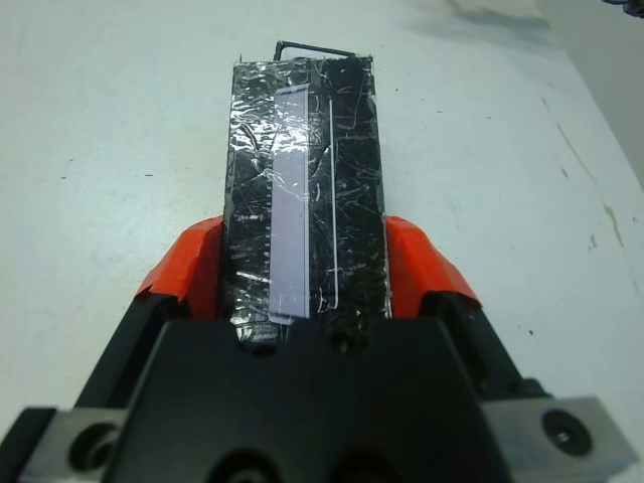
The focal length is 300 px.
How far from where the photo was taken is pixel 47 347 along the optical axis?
0.361 feet

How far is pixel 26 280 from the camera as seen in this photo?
122 millimetres

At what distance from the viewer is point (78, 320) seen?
0.115m

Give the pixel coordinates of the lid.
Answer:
(301, 191)

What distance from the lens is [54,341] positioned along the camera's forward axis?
111 millimetres

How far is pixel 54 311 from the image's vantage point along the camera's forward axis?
116 mm

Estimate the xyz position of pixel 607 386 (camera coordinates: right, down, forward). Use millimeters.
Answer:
(129, 57, 124)

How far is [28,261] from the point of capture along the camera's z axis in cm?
12.6

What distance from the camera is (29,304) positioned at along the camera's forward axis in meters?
0.117

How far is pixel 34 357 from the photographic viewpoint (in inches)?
4.26
